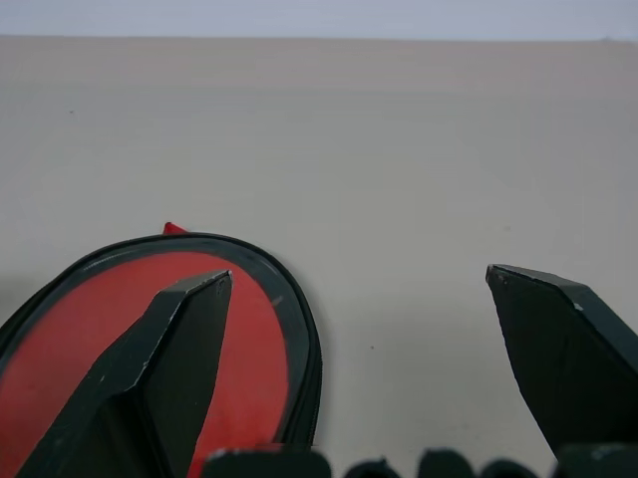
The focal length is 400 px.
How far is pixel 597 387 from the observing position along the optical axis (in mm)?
65

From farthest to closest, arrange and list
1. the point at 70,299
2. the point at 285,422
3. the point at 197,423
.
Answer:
the point at 70,299 → the point at 285,422 → the point at 197,423

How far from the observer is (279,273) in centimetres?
21.9

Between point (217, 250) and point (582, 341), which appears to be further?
point (217, 250)

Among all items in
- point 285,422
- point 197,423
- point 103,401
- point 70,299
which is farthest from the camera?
point 70,299

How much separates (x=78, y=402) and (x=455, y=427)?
148 millimetres

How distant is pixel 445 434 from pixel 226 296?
11.6cm

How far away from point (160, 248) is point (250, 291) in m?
0.071

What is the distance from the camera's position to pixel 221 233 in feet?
0.901

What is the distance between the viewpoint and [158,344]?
6.4cm

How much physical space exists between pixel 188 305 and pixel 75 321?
177mm

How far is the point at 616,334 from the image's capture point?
2.53 inches

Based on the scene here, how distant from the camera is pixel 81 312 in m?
0.216

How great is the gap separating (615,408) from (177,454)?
0.238ft

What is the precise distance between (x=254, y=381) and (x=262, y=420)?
18 millimetres

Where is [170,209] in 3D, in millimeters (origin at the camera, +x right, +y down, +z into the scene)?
(-108, -22, 296)

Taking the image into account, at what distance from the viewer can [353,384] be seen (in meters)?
0.191

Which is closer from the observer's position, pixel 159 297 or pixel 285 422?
pixel 159 297

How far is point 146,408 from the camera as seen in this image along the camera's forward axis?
0.193ft

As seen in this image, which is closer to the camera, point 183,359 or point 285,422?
point 183,359

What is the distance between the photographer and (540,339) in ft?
0.260

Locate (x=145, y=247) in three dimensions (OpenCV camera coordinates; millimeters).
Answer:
(-105, 5, 244)

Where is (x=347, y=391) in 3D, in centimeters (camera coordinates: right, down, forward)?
(1.6, 7.4, 18.9)
